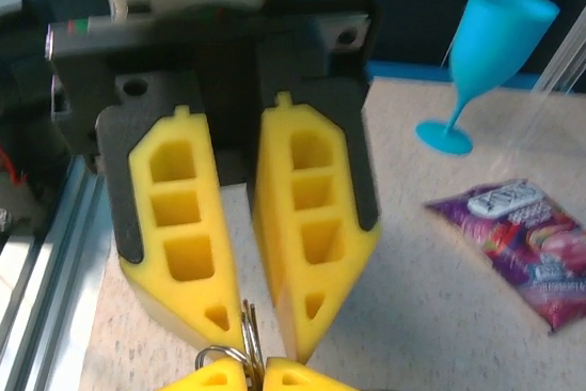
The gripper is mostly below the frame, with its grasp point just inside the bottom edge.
**Question:** is the snack packet left of the jaws
Answer in JSON.
**Answer:** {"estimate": false}

**Question:** Distance the end effector must still advance to draw level with the snack packet? Answer in inches. Answer in JSON.
**Answer:** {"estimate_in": 10.3}

